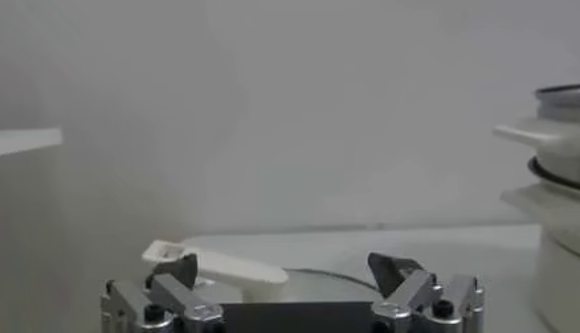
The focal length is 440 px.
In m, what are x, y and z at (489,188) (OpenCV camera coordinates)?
(0.312, 0.034, 0.703)

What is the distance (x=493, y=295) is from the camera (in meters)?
0.489

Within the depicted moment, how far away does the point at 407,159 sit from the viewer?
0.702 m

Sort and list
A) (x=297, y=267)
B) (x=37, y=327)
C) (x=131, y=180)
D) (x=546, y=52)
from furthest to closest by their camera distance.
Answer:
(x=37, y=327) → (x=131, y=180) → (x=546, y=52) → (x=297, y=267)

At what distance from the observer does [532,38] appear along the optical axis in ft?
2.147

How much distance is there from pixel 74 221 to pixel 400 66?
24.24 inches

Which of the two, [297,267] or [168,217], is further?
[168,217]

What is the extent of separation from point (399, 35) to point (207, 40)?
0.970 feet

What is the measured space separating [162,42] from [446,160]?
0.489 m

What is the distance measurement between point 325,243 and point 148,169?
0.320 m

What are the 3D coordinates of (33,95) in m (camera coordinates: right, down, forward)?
(-0.440, -0.121, 0.713)

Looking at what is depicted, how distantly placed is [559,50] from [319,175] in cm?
39.7

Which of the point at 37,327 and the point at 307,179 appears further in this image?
the point at 37,327

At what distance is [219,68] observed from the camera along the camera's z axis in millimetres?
687

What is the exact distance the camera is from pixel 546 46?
656mm

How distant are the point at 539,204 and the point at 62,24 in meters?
0.709

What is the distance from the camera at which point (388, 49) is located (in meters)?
0.669

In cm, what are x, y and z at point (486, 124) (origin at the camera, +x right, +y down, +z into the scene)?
(30.0, -6.4, 68.4)

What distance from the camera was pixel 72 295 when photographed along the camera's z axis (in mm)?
791

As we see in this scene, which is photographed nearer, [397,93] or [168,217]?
[397,93]

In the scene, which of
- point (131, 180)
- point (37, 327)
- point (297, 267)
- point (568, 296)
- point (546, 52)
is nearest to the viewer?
point (568, 296)

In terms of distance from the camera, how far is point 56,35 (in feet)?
2.261

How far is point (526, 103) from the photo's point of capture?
0.674m
